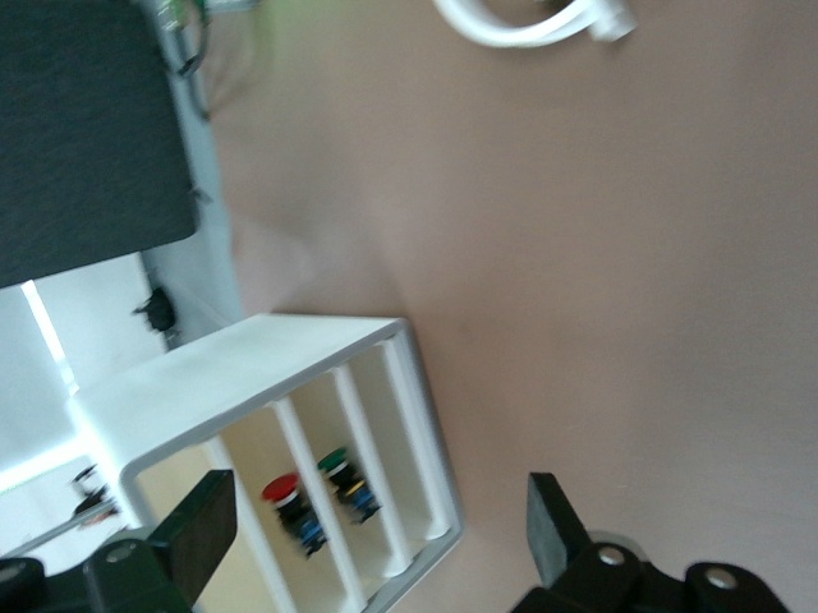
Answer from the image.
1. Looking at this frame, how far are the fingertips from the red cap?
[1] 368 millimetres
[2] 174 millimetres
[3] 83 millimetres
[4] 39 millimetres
[1]
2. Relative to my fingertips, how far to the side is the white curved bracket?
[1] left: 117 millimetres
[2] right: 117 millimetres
[2]
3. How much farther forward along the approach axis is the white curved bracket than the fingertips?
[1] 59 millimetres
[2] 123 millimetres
[2]
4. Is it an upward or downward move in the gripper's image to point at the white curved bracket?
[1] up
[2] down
[1]
